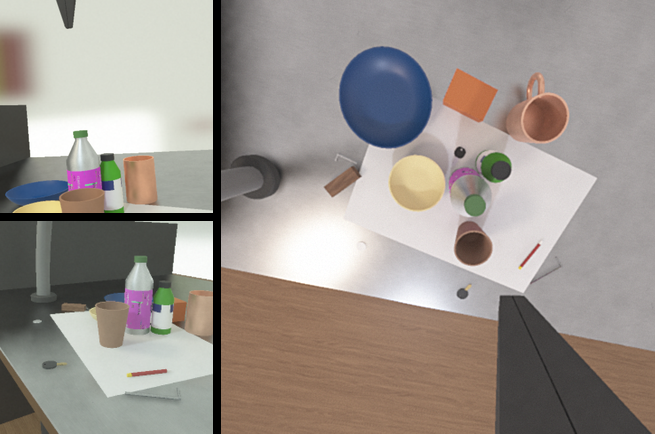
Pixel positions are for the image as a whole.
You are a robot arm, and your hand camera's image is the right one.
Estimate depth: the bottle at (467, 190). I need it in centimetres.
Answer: 37.3 centimetres
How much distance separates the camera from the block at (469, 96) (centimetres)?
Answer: 42.5 centimetres
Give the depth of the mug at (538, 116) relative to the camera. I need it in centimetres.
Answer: 48.0 centimetres
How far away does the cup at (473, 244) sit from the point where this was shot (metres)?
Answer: 0.550 metres
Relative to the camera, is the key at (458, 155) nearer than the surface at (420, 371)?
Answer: yes
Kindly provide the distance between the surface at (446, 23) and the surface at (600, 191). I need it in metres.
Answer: 0.443 metres
